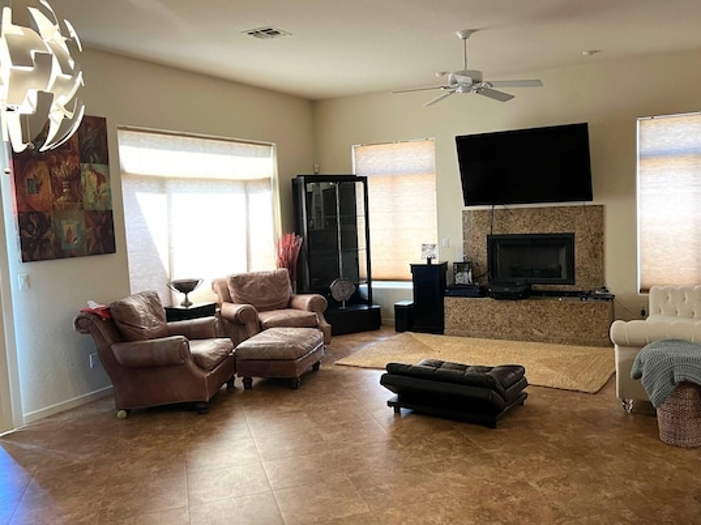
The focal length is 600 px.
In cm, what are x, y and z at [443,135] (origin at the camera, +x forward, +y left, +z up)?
(771, -121, 165)

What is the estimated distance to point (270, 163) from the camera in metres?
7.82

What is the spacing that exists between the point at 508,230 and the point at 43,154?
511 centimetres

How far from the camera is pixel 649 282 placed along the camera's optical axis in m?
6.66

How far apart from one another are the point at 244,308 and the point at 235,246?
4.12 ft

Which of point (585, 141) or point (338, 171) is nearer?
point (585, 141)

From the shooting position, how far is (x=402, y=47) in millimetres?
5669

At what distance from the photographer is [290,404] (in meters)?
5.02

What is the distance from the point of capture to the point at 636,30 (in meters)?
5.36

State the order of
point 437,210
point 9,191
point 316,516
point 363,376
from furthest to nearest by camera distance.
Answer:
point 437,210, point 363,376, point 9,191, point 316,516

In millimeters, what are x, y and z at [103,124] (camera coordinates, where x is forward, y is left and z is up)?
(5569, 2270, 1268)

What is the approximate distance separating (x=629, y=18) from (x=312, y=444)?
4.32 meters

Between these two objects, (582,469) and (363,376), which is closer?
(582,469)

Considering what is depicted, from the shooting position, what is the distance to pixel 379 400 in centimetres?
500

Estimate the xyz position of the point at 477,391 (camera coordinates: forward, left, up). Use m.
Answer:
(4.17, -0.90, -0.91)

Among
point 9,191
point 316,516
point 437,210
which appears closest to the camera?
point 316,516

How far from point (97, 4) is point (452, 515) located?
4.08 m

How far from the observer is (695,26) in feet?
17.3

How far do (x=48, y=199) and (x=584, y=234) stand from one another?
5.59m

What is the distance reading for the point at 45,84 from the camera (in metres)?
2.08

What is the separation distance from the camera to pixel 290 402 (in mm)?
5050

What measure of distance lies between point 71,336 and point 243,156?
120 inches

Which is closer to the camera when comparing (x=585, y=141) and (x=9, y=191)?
(x=9, y=191)
